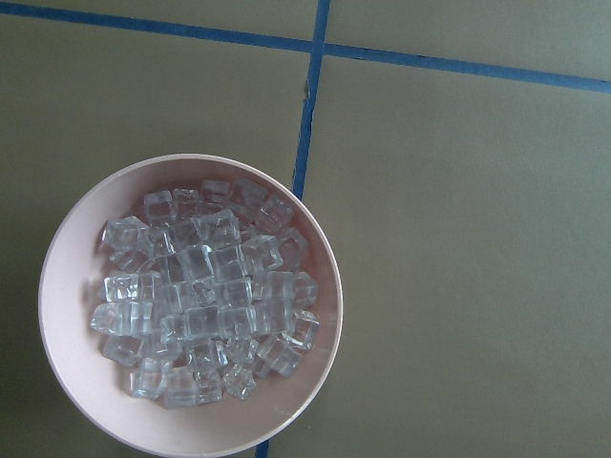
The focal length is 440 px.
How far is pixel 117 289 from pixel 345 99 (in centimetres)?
24.2

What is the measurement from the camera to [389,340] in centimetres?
38.9

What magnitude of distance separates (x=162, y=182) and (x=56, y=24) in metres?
0.193

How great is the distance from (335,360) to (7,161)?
0.340 m

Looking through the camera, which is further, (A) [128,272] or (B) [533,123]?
(B) [533,123]

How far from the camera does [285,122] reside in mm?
386

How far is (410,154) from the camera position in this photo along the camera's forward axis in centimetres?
38.5

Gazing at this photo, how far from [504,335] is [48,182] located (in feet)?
1.392

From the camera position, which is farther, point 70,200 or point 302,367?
point 70,200

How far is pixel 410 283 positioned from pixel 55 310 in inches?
10.93

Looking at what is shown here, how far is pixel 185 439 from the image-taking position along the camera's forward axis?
0.315 metres

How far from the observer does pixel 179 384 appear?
34.4cm

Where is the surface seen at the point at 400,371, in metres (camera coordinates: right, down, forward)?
(0.083, 0.127, 0.389)

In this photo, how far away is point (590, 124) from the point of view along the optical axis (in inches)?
15.03

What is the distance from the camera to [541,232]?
38.5 cm

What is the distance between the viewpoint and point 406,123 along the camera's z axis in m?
0.384

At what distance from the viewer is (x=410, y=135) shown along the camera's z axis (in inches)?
15.12

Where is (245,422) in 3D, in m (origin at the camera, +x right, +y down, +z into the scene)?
(-0.045, 0.144, 0.327)

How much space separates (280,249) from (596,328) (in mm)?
289

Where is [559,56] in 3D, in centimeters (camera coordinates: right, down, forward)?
(21.9, -14.8, 38.1)

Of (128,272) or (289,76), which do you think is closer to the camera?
(128,272)
